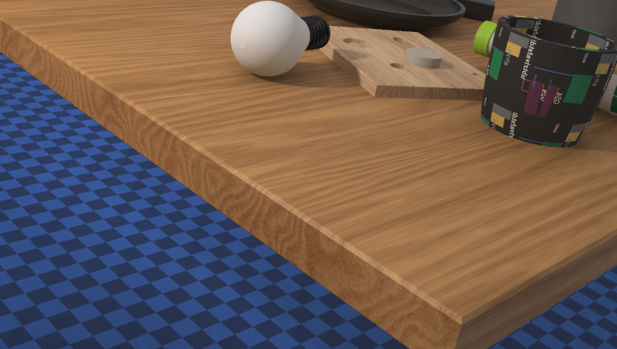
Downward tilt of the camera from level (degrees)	25
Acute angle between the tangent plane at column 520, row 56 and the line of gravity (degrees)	2
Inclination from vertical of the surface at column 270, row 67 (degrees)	32
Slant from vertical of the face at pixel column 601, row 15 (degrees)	0
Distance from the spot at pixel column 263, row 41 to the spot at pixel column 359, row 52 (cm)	12.4
